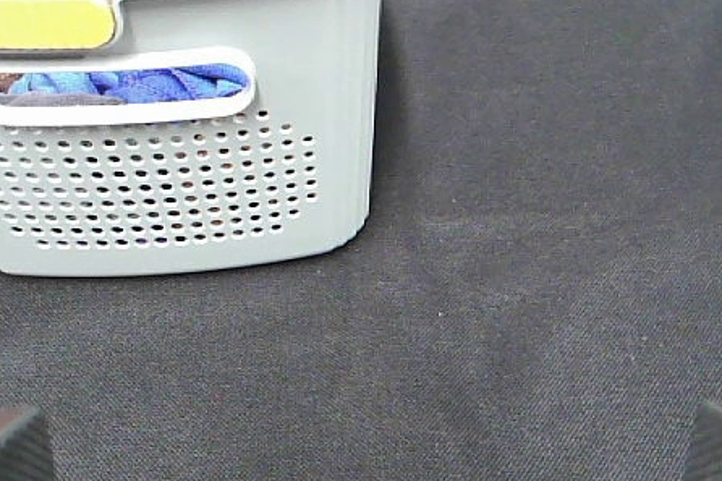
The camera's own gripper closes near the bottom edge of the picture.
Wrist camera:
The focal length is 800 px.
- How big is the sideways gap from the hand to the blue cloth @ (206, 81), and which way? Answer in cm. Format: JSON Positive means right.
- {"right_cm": -9}
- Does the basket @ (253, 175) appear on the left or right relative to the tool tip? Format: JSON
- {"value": "left"}
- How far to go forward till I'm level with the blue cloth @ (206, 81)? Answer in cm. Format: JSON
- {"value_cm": 34}
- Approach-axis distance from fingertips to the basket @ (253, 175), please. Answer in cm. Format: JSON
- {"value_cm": 29}
